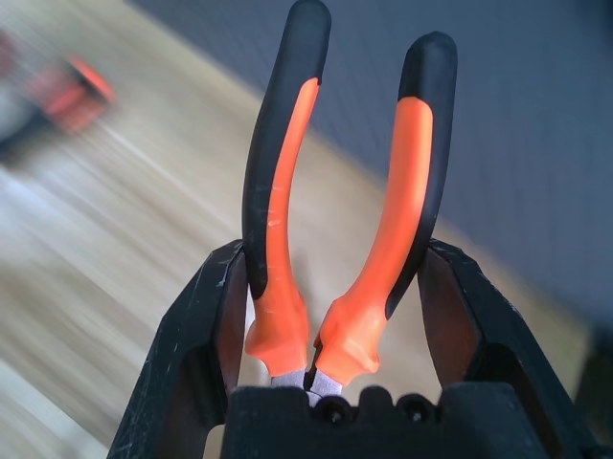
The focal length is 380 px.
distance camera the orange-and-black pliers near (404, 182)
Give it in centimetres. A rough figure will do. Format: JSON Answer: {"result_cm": 10}
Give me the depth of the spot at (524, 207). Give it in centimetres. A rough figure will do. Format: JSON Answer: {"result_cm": 23}
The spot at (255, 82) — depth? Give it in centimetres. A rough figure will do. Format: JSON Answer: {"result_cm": 29}
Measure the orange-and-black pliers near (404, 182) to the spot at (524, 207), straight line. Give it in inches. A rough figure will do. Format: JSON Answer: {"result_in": 7}
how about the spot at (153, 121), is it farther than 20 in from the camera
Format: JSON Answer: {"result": false}
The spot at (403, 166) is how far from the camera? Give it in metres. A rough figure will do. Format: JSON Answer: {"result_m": 0.10}
